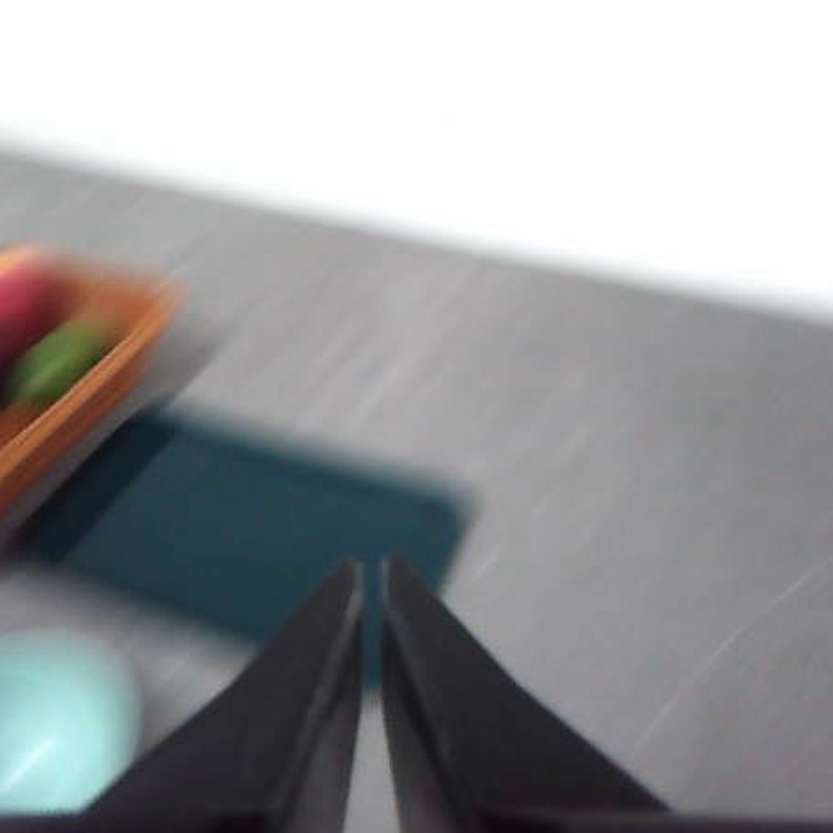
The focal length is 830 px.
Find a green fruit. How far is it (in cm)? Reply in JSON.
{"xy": [69, 349], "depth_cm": 60.9}
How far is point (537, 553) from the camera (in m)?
0.545
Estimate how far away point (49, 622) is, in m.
0.495
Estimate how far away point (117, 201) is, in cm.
93.2
